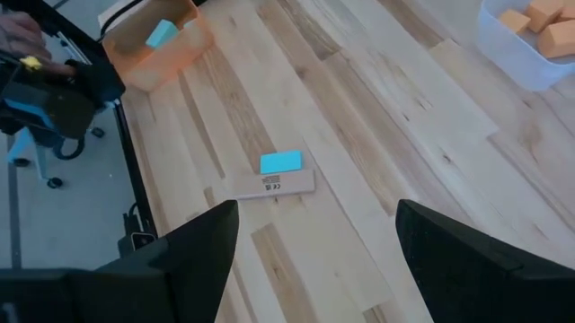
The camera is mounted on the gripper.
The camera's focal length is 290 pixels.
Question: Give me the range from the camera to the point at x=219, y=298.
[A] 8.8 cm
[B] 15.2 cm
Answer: A

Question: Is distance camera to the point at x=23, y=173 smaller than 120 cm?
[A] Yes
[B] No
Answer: B

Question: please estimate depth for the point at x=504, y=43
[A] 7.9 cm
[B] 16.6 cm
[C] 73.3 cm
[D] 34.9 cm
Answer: D

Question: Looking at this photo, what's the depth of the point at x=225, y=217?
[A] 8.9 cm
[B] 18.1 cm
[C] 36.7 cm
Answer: A

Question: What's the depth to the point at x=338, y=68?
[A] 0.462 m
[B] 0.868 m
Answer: A

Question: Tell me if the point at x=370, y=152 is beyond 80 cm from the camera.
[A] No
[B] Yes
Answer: A

